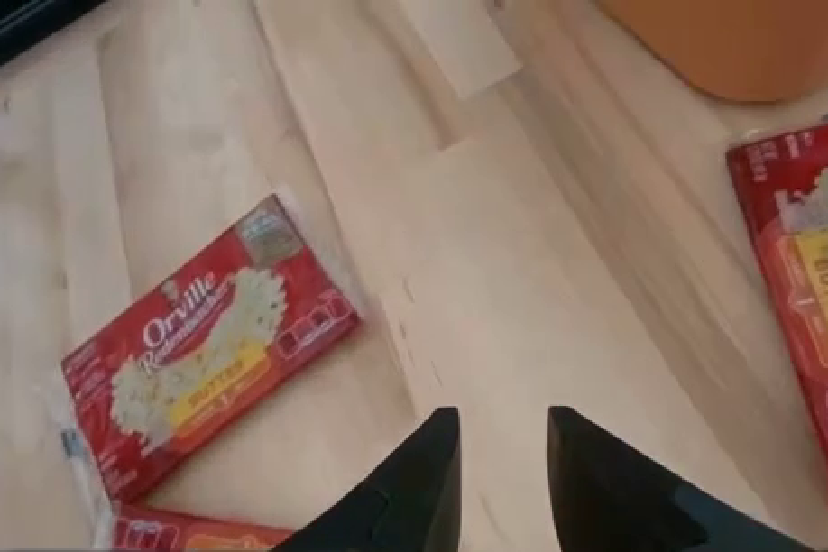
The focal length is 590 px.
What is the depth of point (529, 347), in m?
0.270
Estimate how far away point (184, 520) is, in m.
0.272
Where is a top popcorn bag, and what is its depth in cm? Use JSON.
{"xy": [239, 318], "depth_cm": 30.7}
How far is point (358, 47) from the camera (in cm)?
38.2
